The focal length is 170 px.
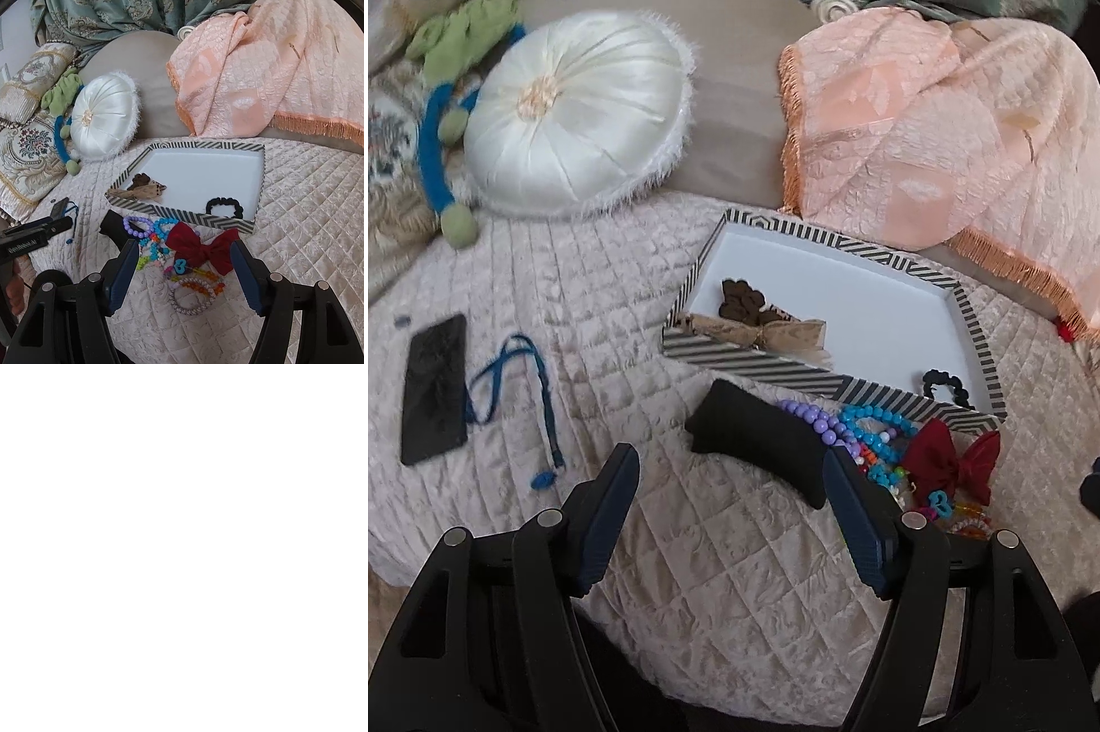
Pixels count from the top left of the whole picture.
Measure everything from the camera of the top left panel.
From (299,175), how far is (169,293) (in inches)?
13.68

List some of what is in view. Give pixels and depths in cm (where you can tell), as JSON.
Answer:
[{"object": "striped box", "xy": [260, 179]}, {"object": "red bow", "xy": [200, 248], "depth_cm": 23.0}, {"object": "black scrunchie", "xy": [224, 206], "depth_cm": 30.3}, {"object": "bed", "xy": [320, 224], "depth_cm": 21.8}, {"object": "beige bow", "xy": [140, 193], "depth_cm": 35.7}]

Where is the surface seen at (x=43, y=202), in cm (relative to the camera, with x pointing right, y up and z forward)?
(-56.9, -6.7, 54.1)

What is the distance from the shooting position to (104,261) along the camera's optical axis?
26.9 centimetres

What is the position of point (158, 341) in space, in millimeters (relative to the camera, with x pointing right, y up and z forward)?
(-31, -206, 151)

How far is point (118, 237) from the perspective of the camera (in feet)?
0.872

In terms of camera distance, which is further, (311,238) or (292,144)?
(292,144)

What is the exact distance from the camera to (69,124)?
667 mm

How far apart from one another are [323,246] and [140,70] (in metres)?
0.750

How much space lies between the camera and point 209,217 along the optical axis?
0.849 ft

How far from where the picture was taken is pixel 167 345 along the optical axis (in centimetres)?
14.5

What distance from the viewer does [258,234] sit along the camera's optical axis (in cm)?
24.6

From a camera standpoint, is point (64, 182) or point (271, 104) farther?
point (64, 182)

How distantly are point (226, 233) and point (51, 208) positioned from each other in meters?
0.588

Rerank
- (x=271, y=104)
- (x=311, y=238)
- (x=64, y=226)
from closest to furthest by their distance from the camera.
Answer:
(x=64, y=226), (x=311, y=238), (x=271, y=104)

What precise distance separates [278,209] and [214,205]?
119mm

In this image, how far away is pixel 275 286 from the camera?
0.195 ft

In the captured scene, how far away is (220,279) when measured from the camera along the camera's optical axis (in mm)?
201
